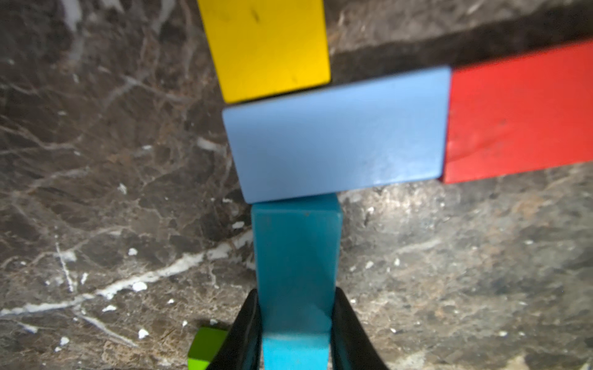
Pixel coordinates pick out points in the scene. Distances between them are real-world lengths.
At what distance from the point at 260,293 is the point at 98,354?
0.13 m

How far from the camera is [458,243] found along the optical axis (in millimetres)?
84

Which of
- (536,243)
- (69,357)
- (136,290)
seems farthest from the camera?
(69,357)

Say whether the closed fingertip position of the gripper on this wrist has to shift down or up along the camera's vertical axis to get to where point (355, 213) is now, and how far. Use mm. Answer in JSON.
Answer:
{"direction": "up", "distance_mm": 38}

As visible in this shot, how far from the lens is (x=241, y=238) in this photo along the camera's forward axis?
9.0 centimetres

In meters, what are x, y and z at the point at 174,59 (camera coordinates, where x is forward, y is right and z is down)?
(0.066, -0.037, -0.036)

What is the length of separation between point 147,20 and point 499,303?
17.2 cm

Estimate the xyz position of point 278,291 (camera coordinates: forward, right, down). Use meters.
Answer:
(0.076, -0.005, 0.038)

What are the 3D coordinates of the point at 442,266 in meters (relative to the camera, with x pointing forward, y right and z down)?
(0.088, 0.064, 0.035)

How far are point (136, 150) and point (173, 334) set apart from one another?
0.10 m

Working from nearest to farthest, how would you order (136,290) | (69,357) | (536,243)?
(536,243)
(136,290)
(69,357)

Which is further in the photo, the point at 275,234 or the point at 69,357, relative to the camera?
the point at 69,357

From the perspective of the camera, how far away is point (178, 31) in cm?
6.3

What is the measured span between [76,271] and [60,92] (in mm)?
82

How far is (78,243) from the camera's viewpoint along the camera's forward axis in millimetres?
96

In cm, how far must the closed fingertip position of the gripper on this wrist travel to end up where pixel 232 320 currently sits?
3.9

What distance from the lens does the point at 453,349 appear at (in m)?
0.11

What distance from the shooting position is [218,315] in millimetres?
108

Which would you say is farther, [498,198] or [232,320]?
[232,320]

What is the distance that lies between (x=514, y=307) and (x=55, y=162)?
0.20 meters

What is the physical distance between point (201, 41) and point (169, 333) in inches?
5.40

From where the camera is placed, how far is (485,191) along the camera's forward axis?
0.07 metres

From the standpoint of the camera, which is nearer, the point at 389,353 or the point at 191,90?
the point at 191,90

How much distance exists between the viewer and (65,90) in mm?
72

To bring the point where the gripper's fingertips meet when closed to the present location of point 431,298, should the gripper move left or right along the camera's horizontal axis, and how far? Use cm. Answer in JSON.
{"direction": "right", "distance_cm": 6.4}

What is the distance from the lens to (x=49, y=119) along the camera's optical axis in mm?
76

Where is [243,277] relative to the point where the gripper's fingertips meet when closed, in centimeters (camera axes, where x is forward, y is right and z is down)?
(0.3, -2.2, -0.7)
